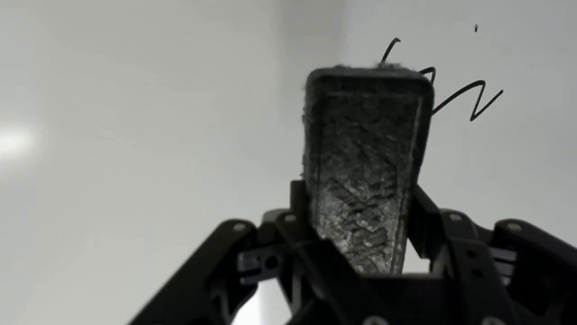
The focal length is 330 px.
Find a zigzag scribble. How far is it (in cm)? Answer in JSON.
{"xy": [480, 97], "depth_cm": 31.2}
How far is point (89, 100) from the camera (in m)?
0.280
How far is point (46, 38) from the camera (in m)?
0.270
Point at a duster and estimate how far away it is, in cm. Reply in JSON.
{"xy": [365, 149], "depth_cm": 13.1}
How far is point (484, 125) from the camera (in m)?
0.325
